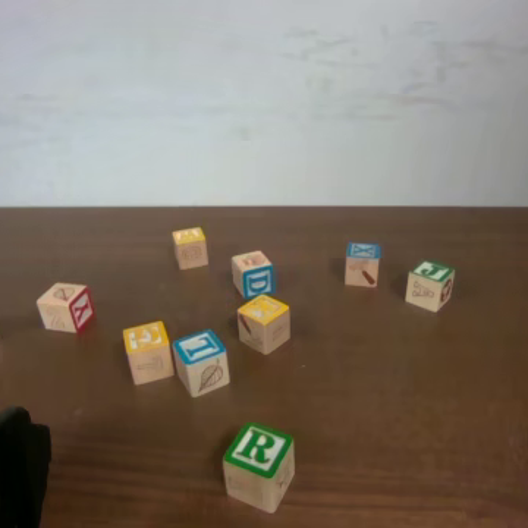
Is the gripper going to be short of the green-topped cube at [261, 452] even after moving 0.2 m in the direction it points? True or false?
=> False.
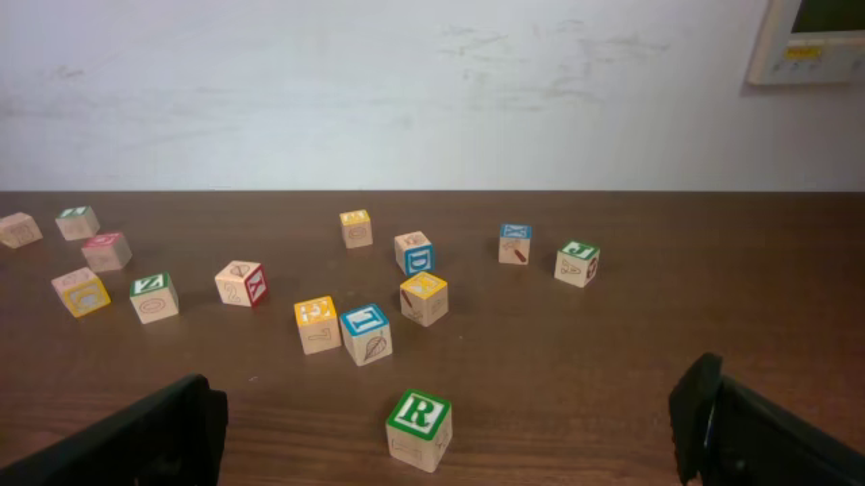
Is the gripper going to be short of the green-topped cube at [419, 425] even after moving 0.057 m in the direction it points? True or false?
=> True.
